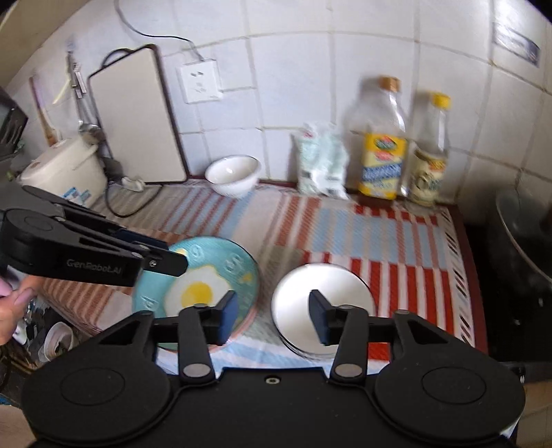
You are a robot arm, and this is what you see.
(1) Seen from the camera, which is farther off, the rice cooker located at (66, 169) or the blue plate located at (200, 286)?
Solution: The rice cooker.
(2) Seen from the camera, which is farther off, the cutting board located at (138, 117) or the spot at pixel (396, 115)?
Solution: The cutting board located at (138, 117).
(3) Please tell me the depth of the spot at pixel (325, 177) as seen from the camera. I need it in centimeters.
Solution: 50.0 centimeters.
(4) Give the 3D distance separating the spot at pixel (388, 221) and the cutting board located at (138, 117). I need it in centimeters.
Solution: 62.0 centimeters.
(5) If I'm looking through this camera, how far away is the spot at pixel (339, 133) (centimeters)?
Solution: 46.7 centimeters.
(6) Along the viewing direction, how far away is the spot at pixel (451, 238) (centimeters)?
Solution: 41.8 centimeters.
